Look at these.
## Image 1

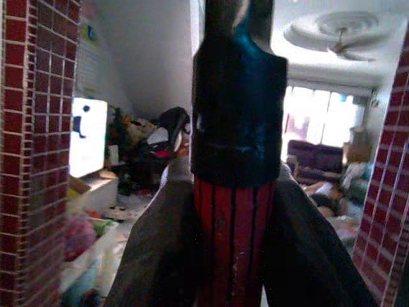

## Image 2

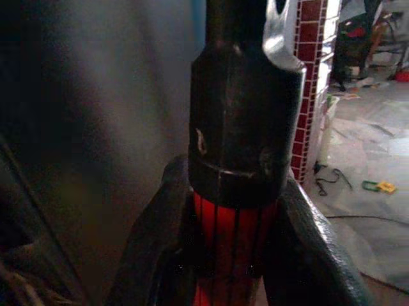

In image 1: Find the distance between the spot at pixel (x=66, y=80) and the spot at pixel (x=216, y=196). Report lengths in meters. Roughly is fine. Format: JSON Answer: {"value_m": 0.71}
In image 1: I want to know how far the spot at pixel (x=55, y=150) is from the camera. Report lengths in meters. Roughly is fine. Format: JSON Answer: {"value_m": 0.66}
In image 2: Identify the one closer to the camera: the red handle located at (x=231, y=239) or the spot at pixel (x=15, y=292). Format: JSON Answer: {"value": "red handle located at (x=231, y=239)"}
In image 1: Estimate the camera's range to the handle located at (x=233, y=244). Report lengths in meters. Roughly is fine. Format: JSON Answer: {"value_m": 0.06}
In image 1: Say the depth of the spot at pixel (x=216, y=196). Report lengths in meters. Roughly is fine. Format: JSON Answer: {"value_m": 0.06}
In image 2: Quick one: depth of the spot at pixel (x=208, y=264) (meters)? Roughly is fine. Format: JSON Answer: {"value_m": 0.07}
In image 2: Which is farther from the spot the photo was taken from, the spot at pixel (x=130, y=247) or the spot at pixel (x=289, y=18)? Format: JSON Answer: {"value": "spot at pixel (x=289, y=18)"}
